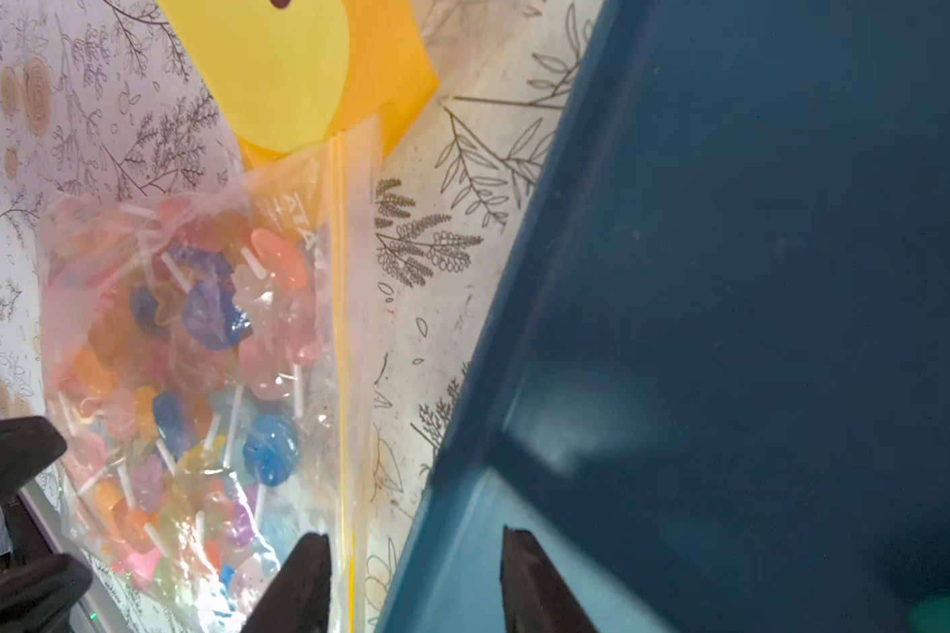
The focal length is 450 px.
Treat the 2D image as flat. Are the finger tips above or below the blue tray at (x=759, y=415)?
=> below
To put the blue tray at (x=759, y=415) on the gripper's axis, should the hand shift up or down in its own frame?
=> up
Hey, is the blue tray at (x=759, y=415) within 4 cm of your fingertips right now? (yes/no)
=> no
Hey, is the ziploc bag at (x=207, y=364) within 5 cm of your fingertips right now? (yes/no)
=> no
